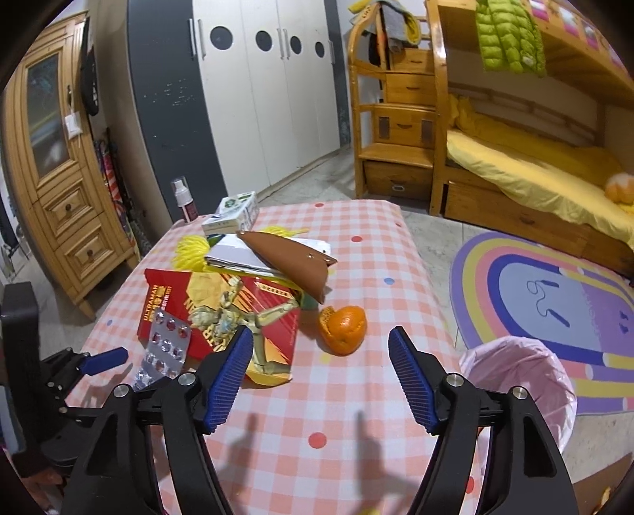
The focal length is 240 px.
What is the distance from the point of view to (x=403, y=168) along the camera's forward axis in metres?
1.21

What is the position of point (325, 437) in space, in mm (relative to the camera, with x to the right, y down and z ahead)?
(3, 117, 141)

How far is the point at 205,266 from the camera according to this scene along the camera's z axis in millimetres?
239

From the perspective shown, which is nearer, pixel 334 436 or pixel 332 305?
pixel 334 436

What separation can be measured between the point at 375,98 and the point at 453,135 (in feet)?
4.75

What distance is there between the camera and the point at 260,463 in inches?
4.99

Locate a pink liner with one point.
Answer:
(523, 380)

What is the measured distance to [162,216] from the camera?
1025 millimetres

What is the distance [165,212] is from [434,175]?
1.34 metres

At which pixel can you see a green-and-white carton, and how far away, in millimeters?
(232, 214), 347 millimeters

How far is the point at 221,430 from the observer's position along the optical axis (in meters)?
0.15

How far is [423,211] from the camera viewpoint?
1235 mm

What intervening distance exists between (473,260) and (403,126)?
935 mm

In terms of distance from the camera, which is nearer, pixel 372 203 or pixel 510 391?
pixel 510 391

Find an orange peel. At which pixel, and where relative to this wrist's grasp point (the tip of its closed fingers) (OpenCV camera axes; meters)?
(344, 329), offset (0.018, 0.011, 0.062)

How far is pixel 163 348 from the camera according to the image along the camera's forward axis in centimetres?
18.8

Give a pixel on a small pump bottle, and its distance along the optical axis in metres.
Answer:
(184,202), 0.415 metres

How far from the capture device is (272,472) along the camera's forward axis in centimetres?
12.1

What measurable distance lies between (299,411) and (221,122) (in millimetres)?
1384

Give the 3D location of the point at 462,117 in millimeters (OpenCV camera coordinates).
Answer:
(1072, -1154, 1353)

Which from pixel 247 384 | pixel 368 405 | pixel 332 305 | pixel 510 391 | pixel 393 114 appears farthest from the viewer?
pixel 393 114
